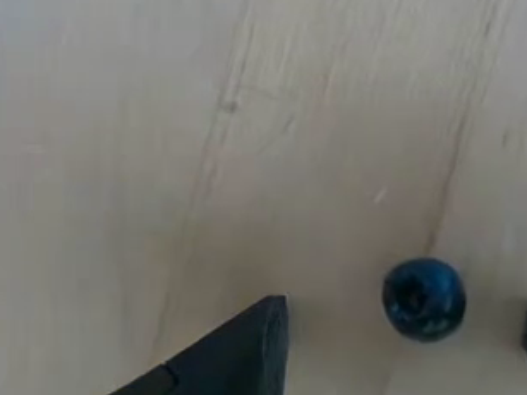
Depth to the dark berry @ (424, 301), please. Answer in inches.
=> Around 4.1 inches
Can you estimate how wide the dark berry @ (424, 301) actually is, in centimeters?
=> Around 1.5 centimeters
